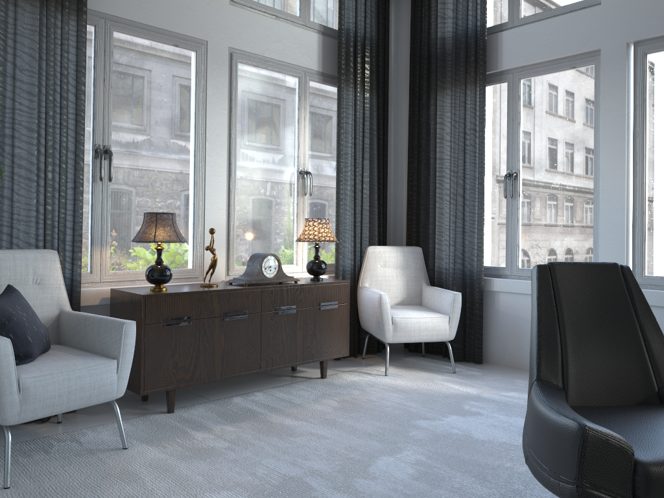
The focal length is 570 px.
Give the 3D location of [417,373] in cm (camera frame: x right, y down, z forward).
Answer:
(56, 96, 376)

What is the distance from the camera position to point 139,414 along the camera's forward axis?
2.86 metres

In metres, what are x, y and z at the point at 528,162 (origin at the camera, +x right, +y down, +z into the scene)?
(1.36, -0.44, 3.97)

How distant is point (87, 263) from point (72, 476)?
1.24 meters

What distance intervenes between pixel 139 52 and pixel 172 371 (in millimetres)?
1785

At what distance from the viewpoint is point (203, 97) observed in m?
3.52

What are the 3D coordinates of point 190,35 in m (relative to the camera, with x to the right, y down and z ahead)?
(-0.85, -1.15, 3.46)

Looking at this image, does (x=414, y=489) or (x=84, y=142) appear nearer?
(x=414, y=489)

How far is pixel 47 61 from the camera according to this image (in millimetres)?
2756

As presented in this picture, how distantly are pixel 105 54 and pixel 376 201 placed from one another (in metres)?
2.13

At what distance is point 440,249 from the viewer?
170 inches

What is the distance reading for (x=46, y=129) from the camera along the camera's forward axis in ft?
9.00

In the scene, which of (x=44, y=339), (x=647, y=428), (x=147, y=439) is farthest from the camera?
(x=147, y=439)

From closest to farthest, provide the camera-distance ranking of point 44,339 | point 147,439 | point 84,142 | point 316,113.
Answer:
point 44,339
point 147,439
point 84,142
point 316,113

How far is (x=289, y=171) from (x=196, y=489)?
2.39 metres

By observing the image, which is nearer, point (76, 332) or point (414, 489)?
point (414, 489)

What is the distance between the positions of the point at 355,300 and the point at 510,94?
184cm

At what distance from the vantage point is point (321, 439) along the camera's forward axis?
99.4 inches

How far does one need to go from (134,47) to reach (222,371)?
1.86 metres

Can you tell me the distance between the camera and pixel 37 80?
2.72 meters

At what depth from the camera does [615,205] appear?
3.49 meters

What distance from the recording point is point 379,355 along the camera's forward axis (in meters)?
4.33

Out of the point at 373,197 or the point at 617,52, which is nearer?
the point at 617,52
